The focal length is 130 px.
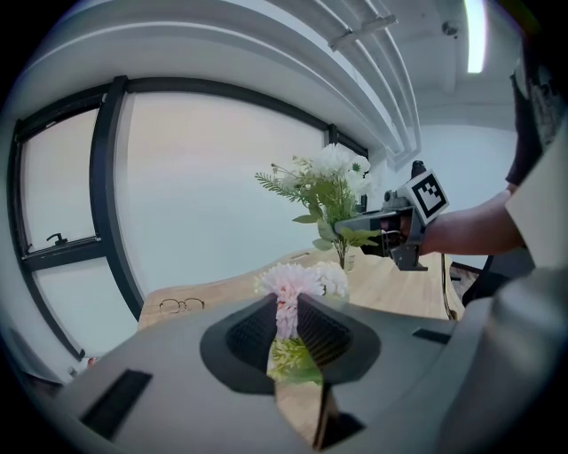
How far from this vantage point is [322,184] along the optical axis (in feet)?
0.688

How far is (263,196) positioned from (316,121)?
0.874 metres

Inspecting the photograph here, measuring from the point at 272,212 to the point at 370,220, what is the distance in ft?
2.787

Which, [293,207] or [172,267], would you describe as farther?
[293,207]

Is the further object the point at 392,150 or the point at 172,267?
the point at 392,150

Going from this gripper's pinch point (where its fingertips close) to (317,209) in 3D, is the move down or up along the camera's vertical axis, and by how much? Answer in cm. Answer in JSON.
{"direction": "up", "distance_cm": 8.5}

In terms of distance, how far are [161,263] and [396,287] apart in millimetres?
1153

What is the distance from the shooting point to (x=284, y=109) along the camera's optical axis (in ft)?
2.754

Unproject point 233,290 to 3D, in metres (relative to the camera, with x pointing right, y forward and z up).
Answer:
(-0.183, 0.442, -0.228)

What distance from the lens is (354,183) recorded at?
0.206 metres

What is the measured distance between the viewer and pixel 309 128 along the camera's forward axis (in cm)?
105.7

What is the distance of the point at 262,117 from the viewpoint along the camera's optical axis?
0.797 meters

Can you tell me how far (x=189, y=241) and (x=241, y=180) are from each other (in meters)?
0.498

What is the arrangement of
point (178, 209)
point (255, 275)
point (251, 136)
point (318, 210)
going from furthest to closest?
point (251, 136) → point (178, 209) → point (255, 275) → point (318, 210)

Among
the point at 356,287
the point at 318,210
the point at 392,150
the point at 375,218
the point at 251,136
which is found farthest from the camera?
the point at 392,150

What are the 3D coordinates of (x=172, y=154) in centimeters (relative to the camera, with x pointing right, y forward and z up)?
(-61.0, 55.1, 39.8)

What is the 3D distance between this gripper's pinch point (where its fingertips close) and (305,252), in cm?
67.1

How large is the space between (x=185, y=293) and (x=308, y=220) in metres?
0.497

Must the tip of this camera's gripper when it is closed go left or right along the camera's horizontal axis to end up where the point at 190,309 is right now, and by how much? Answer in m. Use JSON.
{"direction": "left", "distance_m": 0.291}

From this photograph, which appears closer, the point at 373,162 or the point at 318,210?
the point at 318,210

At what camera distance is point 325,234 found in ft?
0.731

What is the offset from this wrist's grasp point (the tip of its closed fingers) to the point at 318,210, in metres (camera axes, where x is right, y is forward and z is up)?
(0.051, 0.122, 0.083)

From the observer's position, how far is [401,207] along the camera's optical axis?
0.604 ft

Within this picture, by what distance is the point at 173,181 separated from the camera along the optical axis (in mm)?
587

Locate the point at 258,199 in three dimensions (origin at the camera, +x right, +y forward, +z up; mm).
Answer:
(-180, 914, 192)

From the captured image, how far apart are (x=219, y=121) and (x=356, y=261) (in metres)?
1.125

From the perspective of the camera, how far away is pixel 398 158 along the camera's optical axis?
193.8cm
